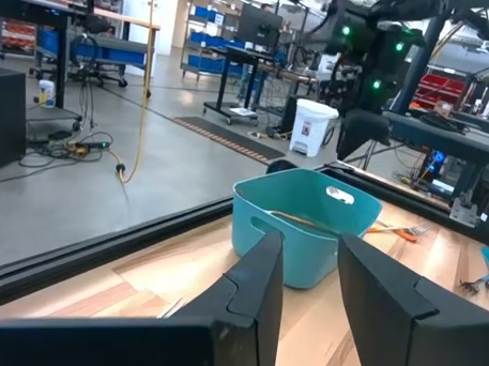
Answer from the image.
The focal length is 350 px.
**Question:** how far is the green bin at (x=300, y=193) away from the gripper tips
(in cm) Just the number.
**Answer:** 44.4

